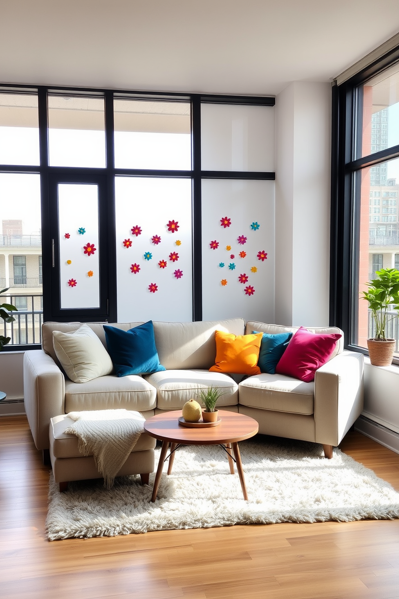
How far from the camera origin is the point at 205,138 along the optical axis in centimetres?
500

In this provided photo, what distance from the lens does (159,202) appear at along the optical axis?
4948 mm

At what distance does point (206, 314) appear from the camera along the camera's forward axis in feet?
16.6

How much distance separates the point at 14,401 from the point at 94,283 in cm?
130

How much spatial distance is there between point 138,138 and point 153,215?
2.45 feet

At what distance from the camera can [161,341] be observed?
4351 mm

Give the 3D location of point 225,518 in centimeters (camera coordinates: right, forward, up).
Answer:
(13, 266, -114)

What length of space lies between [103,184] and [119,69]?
102cm

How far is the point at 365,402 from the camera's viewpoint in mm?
4162

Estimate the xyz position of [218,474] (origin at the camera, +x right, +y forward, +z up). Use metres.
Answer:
(0.12, 3.23, -1.10)

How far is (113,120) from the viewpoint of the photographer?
15.8ft

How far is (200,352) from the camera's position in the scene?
4.38 metres

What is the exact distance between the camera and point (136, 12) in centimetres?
335

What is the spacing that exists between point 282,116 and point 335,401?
114 inches

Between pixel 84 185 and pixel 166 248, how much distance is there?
962 millimetres

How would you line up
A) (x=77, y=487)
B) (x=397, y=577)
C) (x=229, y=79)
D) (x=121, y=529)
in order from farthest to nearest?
(x=229, y=79) > (x=77, y=487) > (x=121, y=529) > (x=397, y=577)

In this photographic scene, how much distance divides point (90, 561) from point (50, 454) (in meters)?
1.08

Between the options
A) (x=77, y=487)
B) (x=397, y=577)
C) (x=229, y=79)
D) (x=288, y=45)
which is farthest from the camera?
(x=229, y=79)

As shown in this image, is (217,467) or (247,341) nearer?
(217,467)

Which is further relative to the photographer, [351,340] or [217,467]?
[351,340]

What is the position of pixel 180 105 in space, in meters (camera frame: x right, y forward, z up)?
(-0.18, 4.99, 1.89)

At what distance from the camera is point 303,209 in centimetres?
477
